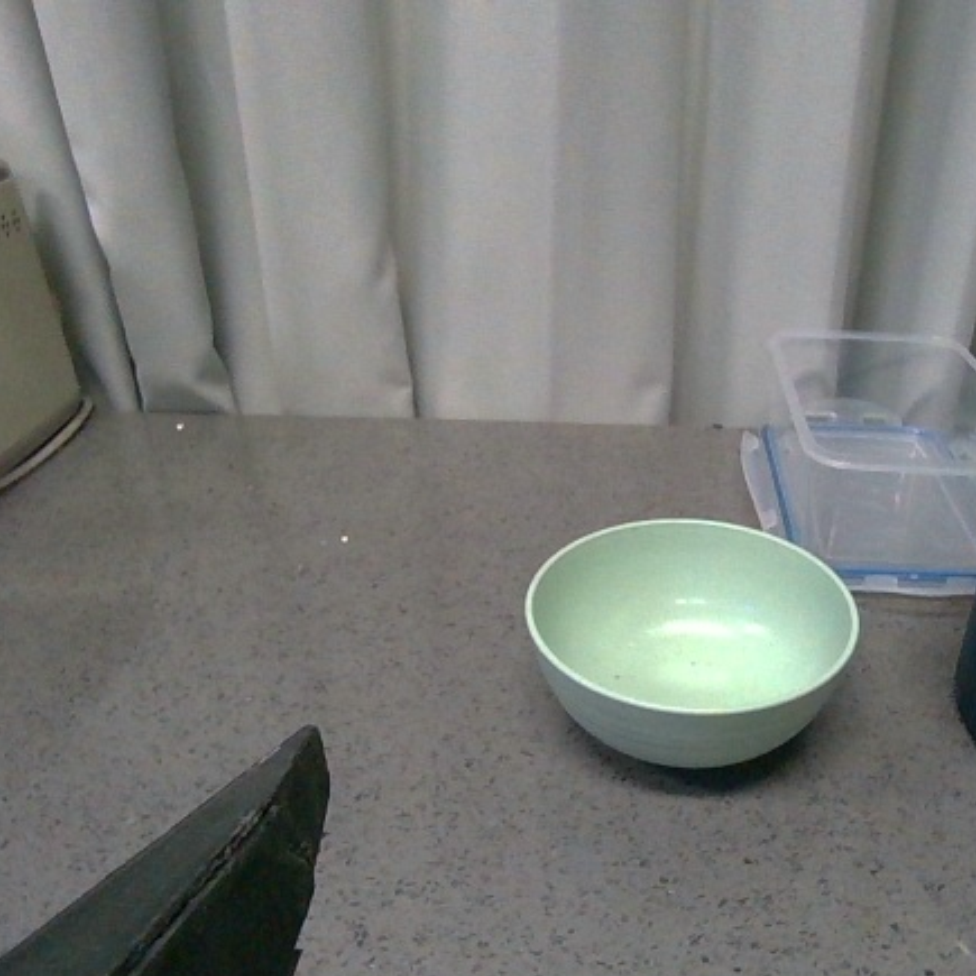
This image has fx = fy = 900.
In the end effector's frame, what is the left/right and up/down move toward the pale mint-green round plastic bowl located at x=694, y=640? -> 3.5 centimetres right, 18.5 centimetres down.
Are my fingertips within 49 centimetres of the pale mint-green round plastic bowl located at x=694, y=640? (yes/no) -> Yes.
